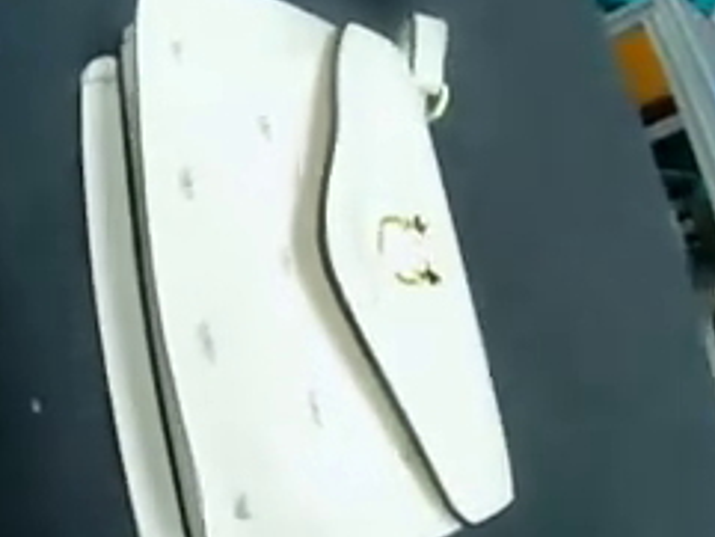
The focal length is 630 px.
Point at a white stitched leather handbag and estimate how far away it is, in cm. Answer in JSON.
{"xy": [304, 410], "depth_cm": 17.8}
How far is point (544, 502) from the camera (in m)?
0.325
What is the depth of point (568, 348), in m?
0.369
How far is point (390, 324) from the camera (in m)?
0.200
